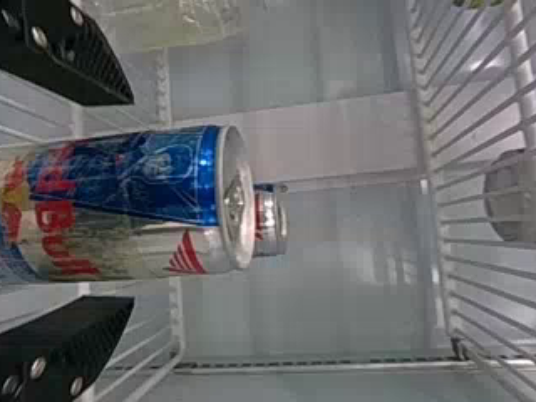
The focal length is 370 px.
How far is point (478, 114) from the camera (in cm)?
36.9
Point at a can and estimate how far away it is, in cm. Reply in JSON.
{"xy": [119, 206], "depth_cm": 10.8}
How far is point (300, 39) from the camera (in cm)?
42.6
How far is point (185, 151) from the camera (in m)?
0.11
